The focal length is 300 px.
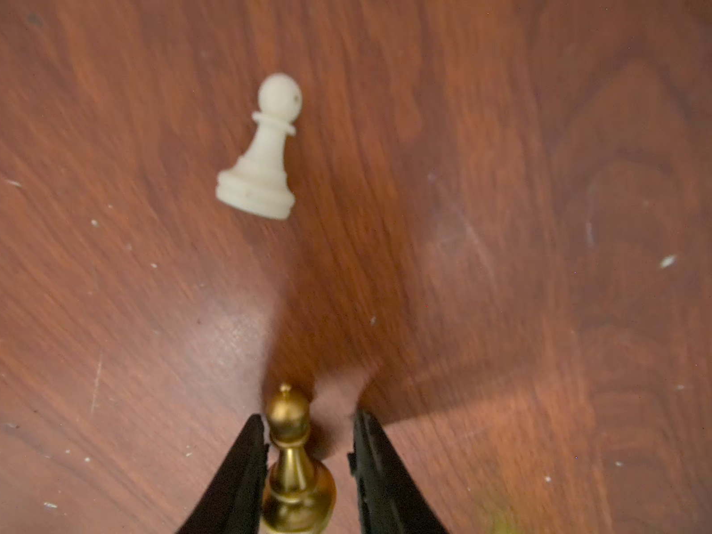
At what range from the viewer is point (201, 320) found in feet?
0.258

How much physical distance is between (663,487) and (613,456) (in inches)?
0.93

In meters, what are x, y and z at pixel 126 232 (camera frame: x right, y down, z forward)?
(-0.057, -0.008, 0.067)

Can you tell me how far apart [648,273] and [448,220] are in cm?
4.9

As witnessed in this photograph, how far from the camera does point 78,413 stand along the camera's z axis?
94 mm

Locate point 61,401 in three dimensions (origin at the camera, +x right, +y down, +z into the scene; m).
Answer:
(-0.102, 0.044, 0.091)

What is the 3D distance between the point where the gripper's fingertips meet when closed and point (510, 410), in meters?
0.059

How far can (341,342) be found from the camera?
0.275 feet

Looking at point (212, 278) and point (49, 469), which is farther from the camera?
point (49, 469)

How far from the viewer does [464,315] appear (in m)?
0.082

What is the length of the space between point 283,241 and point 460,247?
0.137 ft

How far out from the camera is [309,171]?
0.064 m

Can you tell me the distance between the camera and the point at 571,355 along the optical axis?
9.0cm

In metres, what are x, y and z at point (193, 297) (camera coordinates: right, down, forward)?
(-0.044, 0.008, 0.075)

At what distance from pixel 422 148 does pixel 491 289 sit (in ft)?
0.122

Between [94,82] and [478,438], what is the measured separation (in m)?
0.135

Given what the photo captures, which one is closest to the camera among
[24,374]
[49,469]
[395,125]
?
[395,125]

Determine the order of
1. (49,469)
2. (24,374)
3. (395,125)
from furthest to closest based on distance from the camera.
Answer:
(49,469), (24,374), (395,125)

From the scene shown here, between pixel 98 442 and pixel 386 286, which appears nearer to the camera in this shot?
pixel 386 286

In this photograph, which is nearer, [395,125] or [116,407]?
[395,125]

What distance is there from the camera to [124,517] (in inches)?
4.81

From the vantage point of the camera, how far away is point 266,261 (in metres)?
0.072

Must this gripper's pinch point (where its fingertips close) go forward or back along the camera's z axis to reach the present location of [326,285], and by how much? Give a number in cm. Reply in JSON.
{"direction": "back", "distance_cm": 1.9}

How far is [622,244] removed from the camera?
0.250 ft

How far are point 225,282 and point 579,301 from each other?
88 millimetres

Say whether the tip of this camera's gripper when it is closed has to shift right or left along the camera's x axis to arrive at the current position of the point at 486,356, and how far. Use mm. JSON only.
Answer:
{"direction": "right", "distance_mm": 48}

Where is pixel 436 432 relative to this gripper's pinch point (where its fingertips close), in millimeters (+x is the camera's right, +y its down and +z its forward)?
(38, 0, 6)
